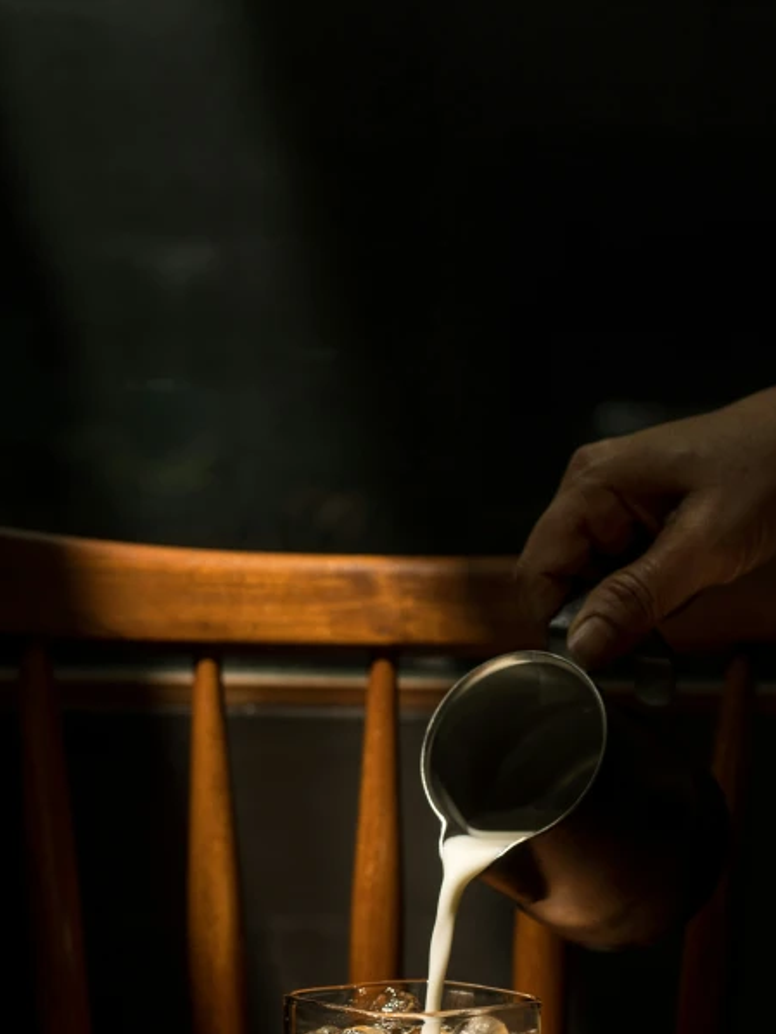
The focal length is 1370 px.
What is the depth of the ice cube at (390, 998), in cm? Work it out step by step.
Endpoints: (351, 1003), (419, 1001)
Physical span ~ 2.8 cm
Apparent span = sqrt((419 - 351)**2 + (1003 - 1001)**2) = 68 px
Depth = focal length * physical span / apparent span = 1370 * 2.8 / 68 = 56.4 cm
